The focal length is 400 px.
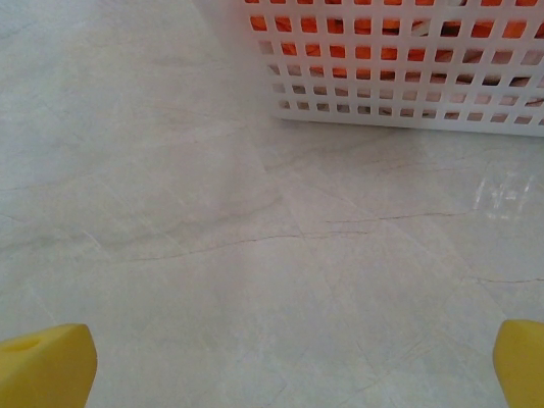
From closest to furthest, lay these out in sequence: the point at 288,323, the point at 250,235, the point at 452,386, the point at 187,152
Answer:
1. the point at 452,386
2. the point at 288,323
3. the point at 250,235
4. the point at 187,152

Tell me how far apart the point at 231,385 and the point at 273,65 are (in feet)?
0.45

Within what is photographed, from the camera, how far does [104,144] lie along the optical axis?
24.5cm

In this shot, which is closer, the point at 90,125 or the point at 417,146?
the point at 417,146

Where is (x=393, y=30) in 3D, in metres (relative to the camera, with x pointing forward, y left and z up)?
(0.145, -0.045, 0.065)

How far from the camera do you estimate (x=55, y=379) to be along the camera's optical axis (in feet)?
0.27

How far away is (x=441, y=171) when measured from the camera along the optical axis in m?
0.19

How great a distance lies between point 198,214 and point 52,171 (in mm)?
101

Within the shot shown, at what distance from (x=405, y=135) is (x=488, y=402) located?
5.12 inches

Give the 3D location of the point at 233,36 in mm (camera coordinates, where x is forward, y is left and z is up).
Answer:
(167, 16, 71)

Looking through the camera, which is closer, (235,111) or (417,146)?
(417,146)

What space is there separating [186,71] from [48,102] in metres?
0.10

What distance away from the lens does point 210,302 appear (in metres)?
0.17

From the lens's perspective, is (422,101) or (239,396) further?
(422,101)

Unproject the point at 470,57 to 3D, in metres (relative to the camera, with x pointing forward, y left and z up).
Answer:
(0.149, -0.076, 0.056)

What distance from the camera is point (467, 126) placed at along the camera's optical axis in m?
0.19

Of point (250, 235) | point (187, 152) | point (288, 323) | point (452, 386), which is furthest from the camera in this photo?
point (187, 152)

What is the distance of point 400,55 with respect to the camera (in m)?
0.15

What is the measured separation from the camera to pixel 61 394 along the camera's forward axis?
8.5 cm

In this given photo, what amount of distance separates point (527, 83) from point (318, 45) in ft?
0.28

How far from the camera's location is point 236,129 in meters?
0.23

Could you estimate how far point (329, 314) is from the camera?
161 mm

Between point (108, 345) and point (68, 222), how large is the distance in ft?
0.25
